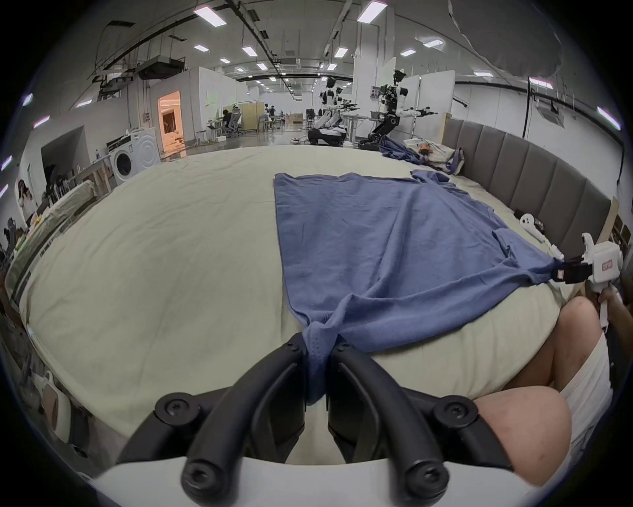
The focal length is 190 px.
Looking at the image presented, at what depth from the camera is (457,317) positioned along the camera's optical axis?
156 millimetres

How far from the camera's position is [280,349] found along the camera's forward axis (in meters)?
0.09

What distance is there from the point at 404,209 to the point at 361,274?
0.668 ft

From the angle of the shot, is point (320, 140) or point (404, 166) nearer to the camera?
point (404, 166)

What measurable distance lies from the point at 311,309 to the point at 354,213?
20.2cm

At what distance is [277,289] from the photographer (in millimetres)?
185

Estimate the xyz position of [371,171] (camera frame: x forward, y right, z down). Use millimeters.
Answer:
(560, 178, -270)

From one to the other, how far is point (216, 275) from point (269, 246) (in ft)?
0.25

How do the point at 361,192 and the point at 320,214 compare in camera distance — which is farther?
the point at 361,192

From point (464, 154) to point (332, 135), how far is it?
336.4cm

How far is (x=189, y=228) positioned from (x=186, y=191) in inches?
8.55

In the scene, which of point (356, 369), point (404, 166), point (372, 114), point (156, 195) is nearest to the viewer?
point (356, 369)

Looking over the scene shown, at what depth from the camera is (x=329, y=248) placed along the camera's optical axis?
239 millimetres

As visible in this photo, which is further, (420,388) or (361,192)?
(361,192)

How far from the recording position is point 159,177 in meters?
0.55

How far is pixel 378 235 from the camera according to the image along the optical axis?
0.27 meters

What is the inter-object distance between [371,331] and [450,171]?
41.28 inches

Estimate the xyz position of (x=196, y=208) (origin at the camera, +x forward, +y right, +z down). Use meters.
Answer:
(0.318, -0.239, -0.092)

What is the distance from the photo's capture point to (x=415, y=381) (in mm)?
118

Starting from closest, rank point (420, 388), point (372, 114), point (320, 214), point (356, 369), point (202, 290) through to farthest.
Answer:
point (356, 369) → point (420, 388) → point (202, 290) → point (320, 214) → point (372, 114)

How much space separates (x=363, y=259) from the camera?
8.87 inches

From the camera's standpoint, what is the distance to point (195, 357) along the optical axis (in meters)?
0.12

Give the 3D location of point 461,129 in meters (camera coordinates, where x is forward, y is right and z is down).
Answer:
(0.722, 0.852, -0.735)
